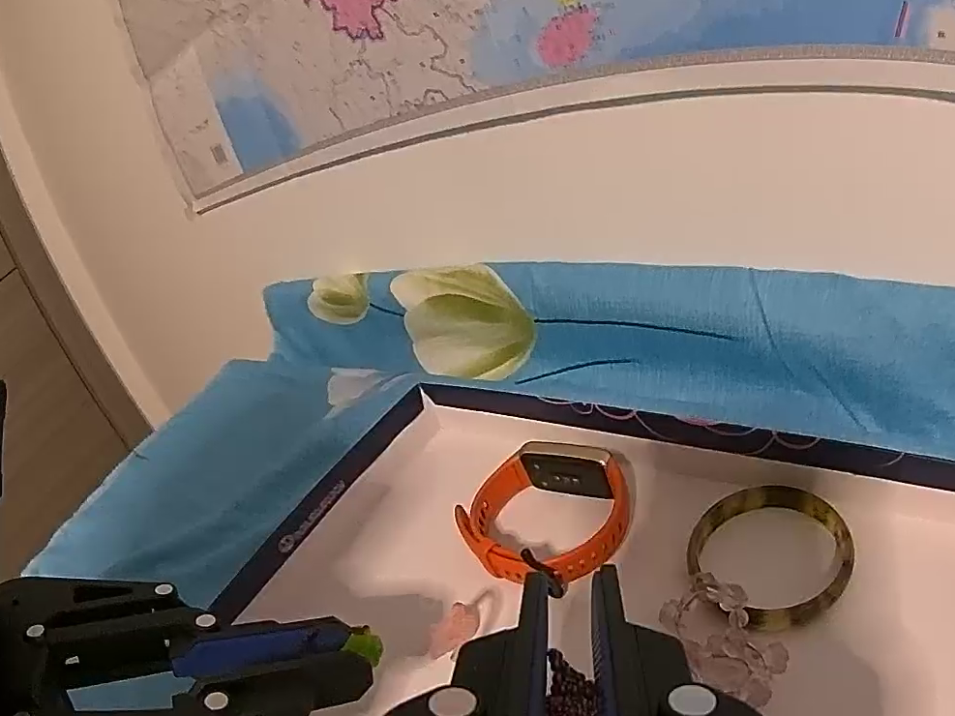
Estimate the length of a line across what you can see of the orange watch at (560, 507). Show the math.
Real span ≈ 6.8 cm
Edges: (488, 571), (617, 458)
Span in pixels = √((617 − 488)² + (571 − 458)²) = 171 px
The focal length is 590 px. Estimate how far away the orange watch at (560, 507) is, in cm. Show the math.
Depth = focal length × real span / span in pixels = 590 × 6.8 / 171 = 23.5 cm
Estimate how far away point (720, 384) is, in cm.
30.3
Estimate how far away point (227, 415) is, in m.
0.42
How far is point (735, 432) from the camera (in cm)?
22.4
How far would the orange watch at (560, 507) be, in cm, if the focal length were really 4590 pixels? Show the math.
Depth = focal length × real span / span in pixels = 4590 × 6.8 / 171 = 182.5 cm
